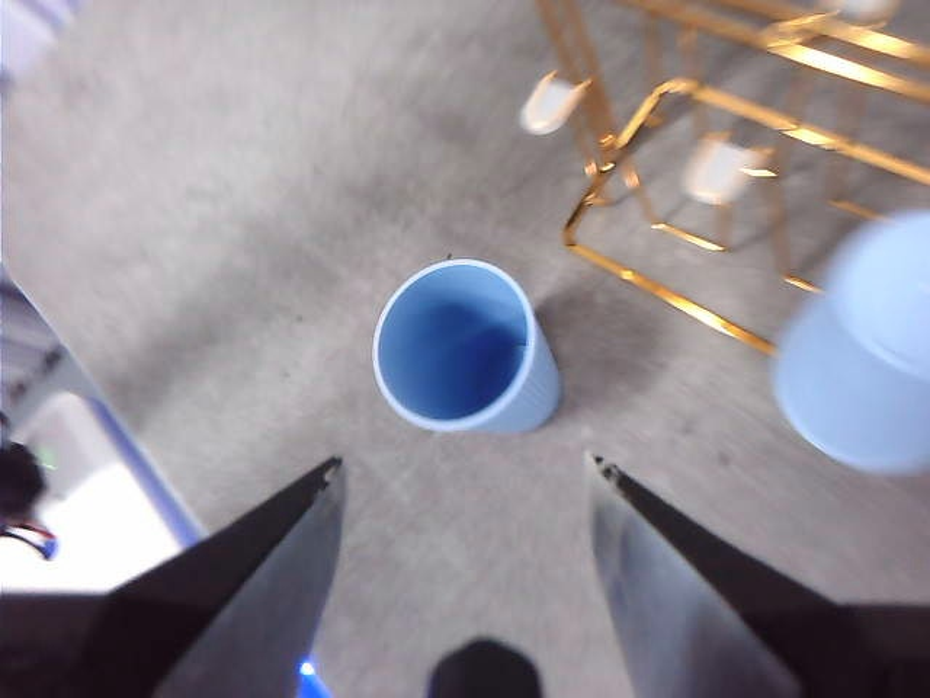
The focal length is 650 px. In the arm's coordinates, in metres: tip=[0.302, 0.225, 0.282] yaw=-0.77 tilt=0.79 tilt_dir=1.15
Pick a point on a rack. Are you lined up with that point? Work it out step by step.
Rack: at (674, 87)
Going straight down, the gripper lands at: (631, 564)
Gap right in the picture ≈ 0.051 m
Gap up in the picture ≈ 0.288 m
Picture right, in the arm's axes = (cos(yaw), sin(yaw)) = (cos(-0.77), sin(-0.77)) = (0.718, -0.696)
Picture up, in the arm's axes = (-sin(yaw), cos(yaw)) = (0.696, 0.718)
Move = gap right × picture right + gap up × picture up = 0.051 × (0.718, -0.696) + 0.288 × (0.696, 0.718) = (0.237, 0.171) m
New position = tip + move = (0.302, 0.225) + (0.237, 0.171) = (0.539, 0.396) m
Length of the move = √(0.237² + 0.171²) = 0.292 m
Lined up (within 0.02 m)? 0.292 ≥ 0.02, so no
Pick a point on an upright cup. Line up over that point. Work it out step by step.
Upright cup: at (462, 349)
Going straight down, the gripper lands at: (631, 564)
Gap right in the picture ≈ -0.084 m
Gap up in the picture ≈ 0.118 m
Picture right, in the arm's axes = (cos(yaw), sin(yaw)) = (cos(-0.77), sin(-0.77)) = (0.718, -0.696)
Picture up, in the arm's axes = (-sin(yaw), cos(yaw)) = (0.696, 0.718)
Move = gap right × picture right + gap up × picture up = -0.084 × (0.718, -0.696) + 0.118 × (0.696, 0.718) = (0.022, 0.143) m
New position = tip + move = (0.302, 0.225) + (0.022, 0.143) = (0.324, 0.368) m
Length of the move = √(0.022² + 0.143²) = 0.145 m
Already lined up (within 0.02 m)? 0.145 ≥ 0.02, so no
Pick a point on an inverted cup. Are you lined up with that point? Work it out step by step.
Inverted cup: at (858, 349)
Going straight down, the gripper lands at: (631, 564)
Gap right in the picture ≈ 0.094 m
Gap up in the picture ≈ 0.062 m
Picture right, in the arm's axes = (cos(yaw), sin(yaw)) = (cos(-0.77), sin(-0.77)) = (0.718, -0.696)
Picture up, in the arm's axes = (-sin(yaw), cos(yaw)) = (0.696, 0.718)
Move = gap right × picture right + gap up × picture up = 0.094 × (0.718, -0.696) + 0.062 × (0.696, 0.718) = (0.111, -0.021) m
New position = tip + move = (0.302, 0.225) + (0.111, -0.021) = (0.413, 0.204) m
Length of the move = √(0.111² + (-0.021)²) = 0.113 m
Lined up (within 0.02 m)? 0.113 ≥ 0.02, so no
